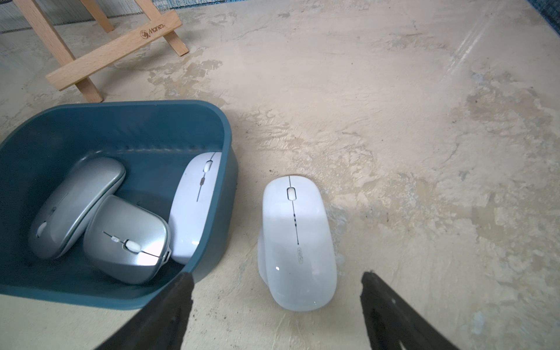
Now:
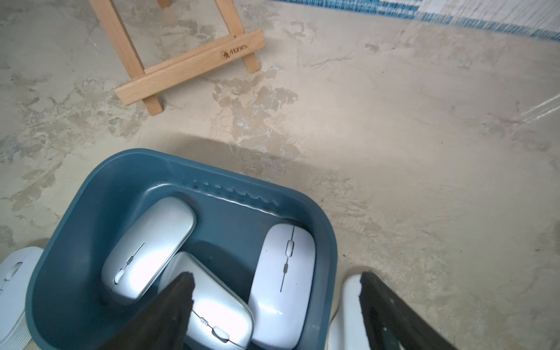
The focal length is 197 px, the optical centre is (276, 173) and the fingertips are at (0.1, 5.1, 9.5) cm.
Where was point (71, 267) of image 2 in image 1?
out of view
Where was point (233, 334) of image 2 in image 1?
[145, 243]
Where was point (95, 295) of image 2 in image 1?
[20, 259]
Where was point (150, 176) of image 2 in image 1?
[80, 143]
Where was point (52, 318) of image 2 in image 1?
out of view
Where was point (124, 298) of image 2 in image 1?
[46, 250]
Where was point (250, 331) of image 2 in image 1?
[165, 240]
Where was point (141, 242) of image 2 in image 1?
[66, 193]
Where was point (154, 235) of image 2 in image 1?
[79, 185]
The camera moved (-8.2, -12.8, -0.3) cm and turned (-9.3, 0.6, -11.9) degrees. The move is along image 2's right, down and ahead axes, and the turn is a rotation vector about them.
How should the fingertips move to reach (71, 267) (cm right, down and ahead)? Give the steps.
Match in image 1: out of view, so can't triangulate
Estimated depth ≈ 18.7 cm
Right of the camera ≈ -19.6 cm
Down from the camera ≈ 8.4 cm
Offset = (right, down, depth) - fingertips = (-19.6, 8.4, 18.7) - (0.1, 5.1, 9.5) = (-19.7, 3.3, 9.2) cm
Between the fingers? no
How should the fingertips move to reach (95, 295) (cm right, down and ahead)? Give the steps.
Match in image 1: (20, 259)
Lens distortion: small
With the camera's turn undone = (20, 259) rotated by (9.3, -0.6, 11.9) degrees = (15, 172)
Disparity in y = 172 - 295 = -123 px
Pixels from centre = 172 - 173 = -1 px
Depth = (focal length * move down - pixels from centre * move ahead) / disparity = (197 * (-12.8) - (-1) * (-0.3)) / (-123) = (-2521.6 - 0.3) / (-123) = -2521.9 / (-123) = 20.5 cm
Right of the camera ≈ -19.0 cm
Down from the camera ≈ 12.0 cm
Offset = (right, down, depth) - fingertips = (-19.0, 12.0, 20.5) - (0.1, 5.1, 9.5) = (-19.1, 6.9, 11.0) cm
Between the fingers? no
